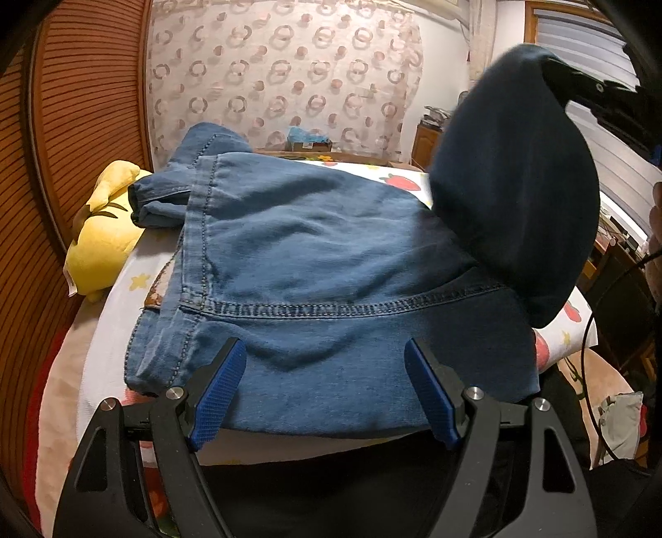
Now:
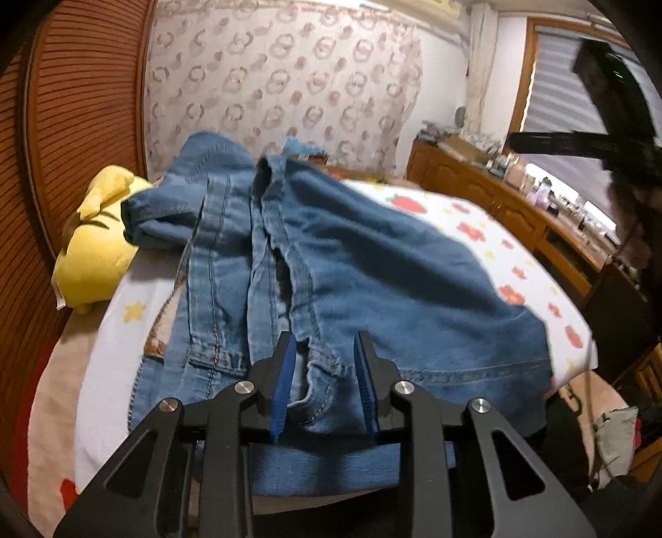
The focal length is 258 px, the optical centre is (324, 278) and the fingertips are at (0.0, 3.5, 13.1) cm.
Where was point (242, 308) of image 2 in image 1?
[228, 264]
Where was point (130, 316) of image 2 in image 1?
[135, 285]
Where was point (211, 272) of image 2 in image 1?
[203, 233]
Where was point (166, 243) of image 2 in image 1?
[169, 221]
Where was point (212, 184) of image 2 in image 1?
[200, 161]
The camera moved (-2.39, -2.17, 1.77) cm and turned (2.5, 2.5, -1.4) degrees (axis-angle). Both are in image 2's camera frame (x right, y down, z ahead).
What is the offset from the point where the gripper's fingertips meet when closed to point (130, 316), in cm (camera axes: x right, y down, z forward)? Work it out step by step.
Match in image 1: (135, 285)
Lens distortion: too large to triangulate
Depth ~ 16.9 cm
Right of the camera ~ -16.2 cm
Down from the camera ~ 3.2 cm
From the fingertips = (right, down, depth) - fingertips = (-16.2, 3.2, 16.9) - (0.0, 3.5, 13.1) = (-16.2, -0.3, 3.8) cm
Between the fingers? no
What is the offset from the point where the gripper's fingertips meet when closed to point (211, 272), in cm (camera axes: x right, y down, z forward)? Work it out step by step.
Match in image 1: (203, 233)
Lens distortion: too large to triangulate
Depth ~ 14.9 cm
Right of the camera ~ -7.0 cm
Down from the camera ~ -0.4 cm
From the fingertips = (right, down, depth) - fingertips = (-7.0, -0.4, 14.9) - (0.0, 3.5, 13.1) = (-7.0, -3.9, 1.8) cm
Between the fingers? no
